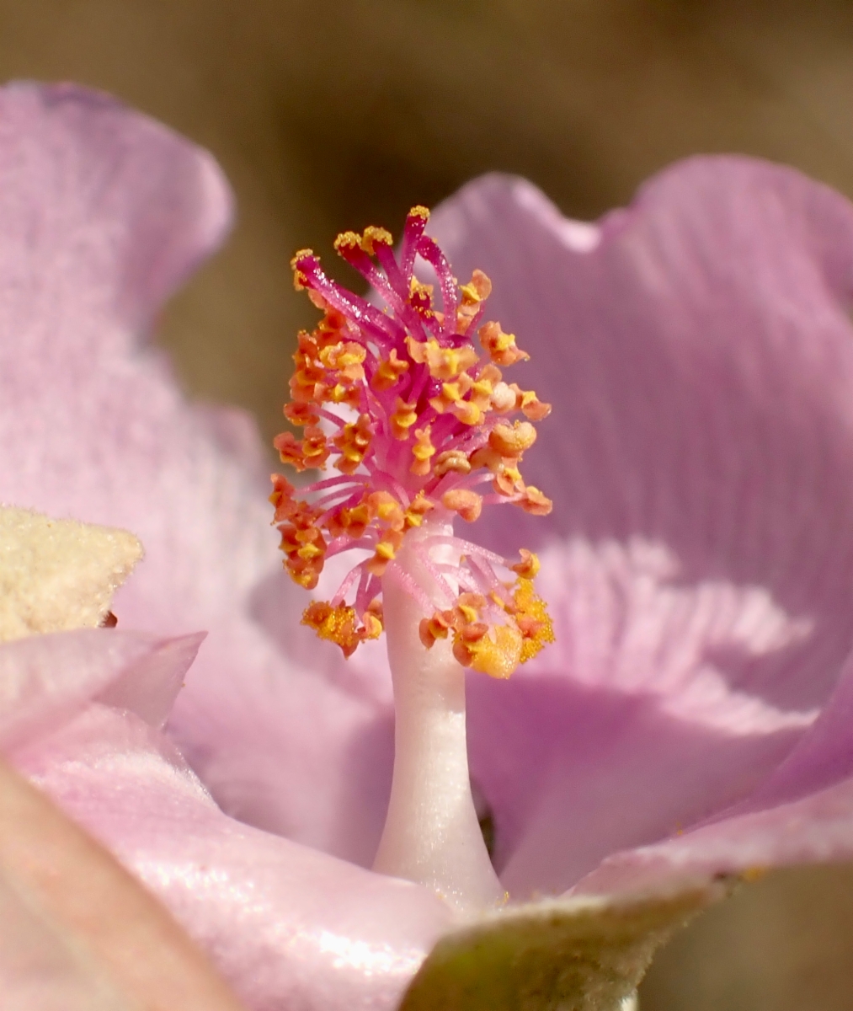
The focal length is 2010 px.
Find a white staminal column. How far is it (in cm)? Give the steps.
Position in the image: (430, 756)
Edge pixels: (407, 535), (449, 901)
Span in pixels = √((449 - 407)² + (901 - 535)²) = 368 px
Actual span ≈ 1.1 cm
Distance from the camera = focal length × actual span / span in pixels = 2010 × 1.1 / 368 = 6.0 cm
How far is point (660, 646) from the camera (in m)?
0.07
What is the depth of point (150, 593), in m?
0.07
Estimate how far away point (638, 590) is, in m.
0.07
